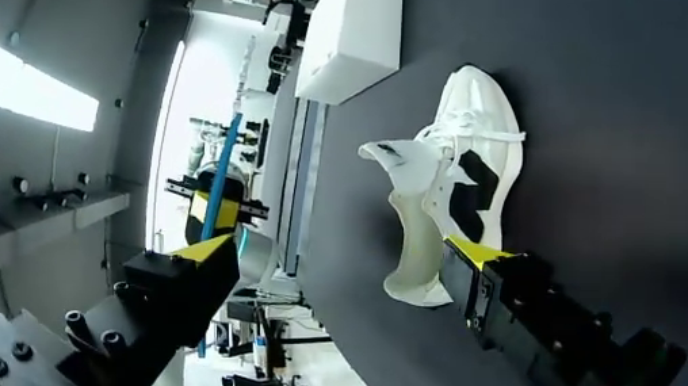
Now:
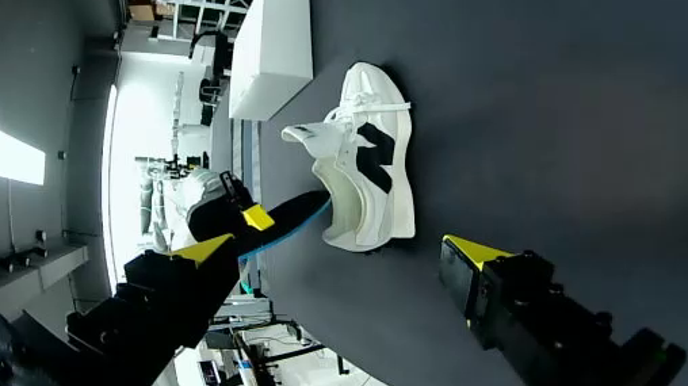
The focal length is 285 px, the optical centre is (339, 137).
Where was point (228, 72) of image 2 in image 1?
[301, 43]
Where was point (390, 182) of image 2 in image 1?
[482, 230]
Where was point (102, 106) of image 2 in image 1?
[167, 61]
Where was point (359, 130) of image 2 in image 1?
[460, 160]
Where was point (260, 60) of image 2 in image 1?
[339, 40]
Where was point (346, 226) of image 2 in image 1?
[416, 280]
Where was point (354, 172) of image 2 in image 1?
[443, 216]
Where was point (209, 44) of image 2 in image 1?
[285, 12]
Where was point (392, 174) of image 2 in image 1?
[486, 221]
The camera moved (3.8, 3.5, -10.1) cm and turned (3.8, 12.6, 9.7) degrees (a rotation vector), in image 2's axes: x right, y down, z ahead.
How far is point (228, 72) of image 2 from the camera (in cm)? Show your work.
Same point in image 1: (301, 43)
Lens distortion: too large to triangulate
Depth ≈ 360.0 cm
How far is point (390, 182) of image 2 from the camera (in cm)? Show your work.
Same point in image 1: (482, 230)
Lens distortion: too large to triangulate
Depth ≈ 38.3 cm
